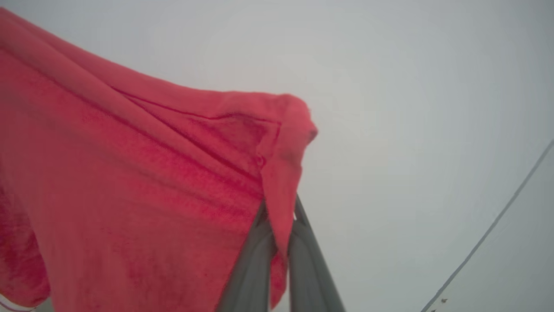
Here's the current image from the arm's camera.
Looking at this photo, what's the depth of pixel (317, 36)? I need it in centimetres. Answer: Roughly 32.3 cm.
